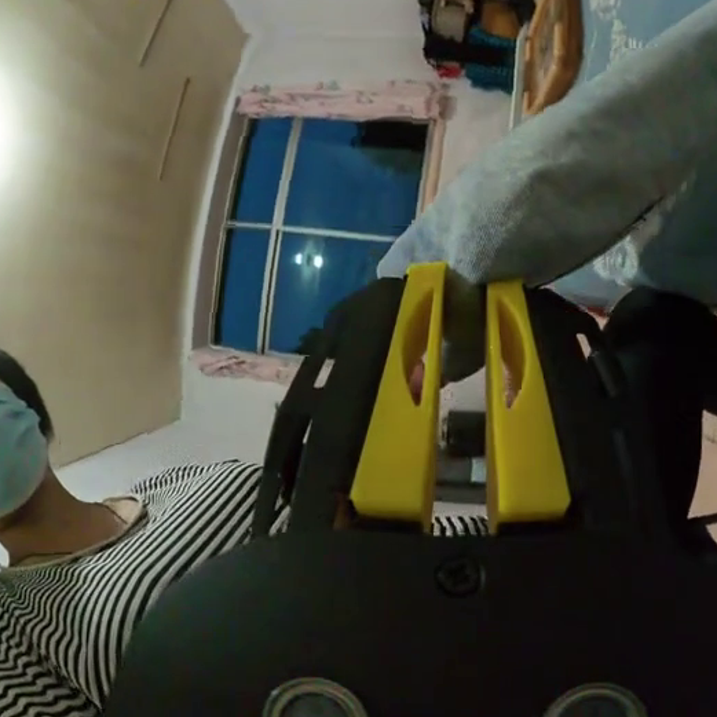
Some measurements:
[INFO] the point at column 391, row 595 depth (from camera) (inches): 2
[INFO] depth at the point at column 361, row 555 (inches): 2
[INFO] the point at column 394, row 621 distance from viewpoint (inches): 2
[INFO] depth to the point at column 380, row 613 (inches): 2
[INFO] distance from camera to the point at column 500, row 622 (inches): 2
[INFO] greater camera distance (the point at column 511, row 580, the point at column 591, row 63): point at column 591, row 63
